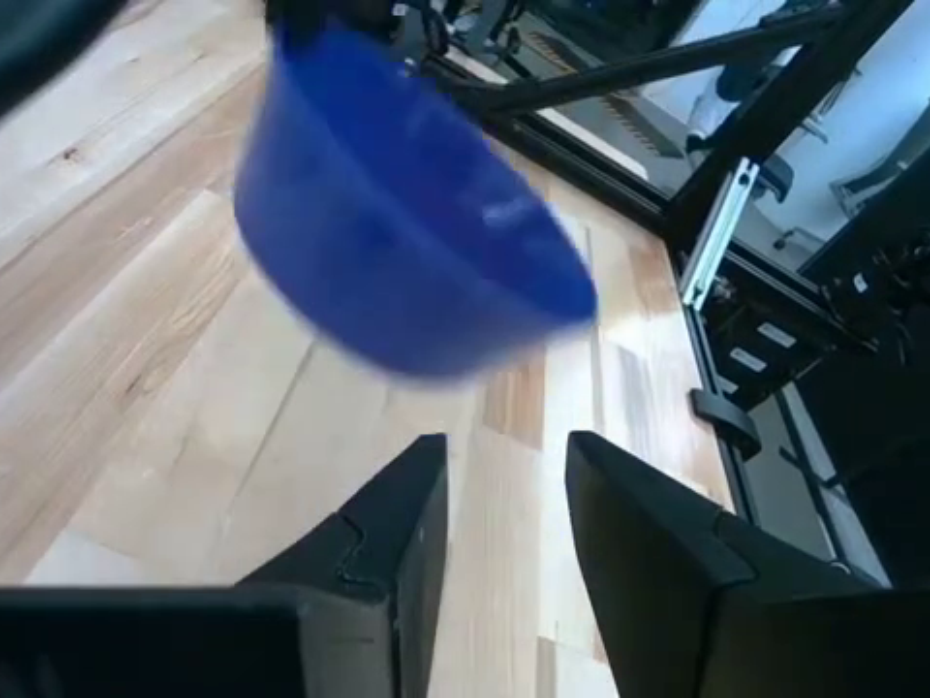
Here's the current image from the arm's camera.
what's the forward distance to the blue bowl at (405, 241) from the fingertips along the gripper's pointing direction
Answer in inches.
1.9 in
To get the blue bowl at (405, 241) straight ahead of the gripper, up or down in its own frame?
Up
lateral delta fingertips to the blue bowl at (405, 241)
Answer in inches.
Left by 0.9 in
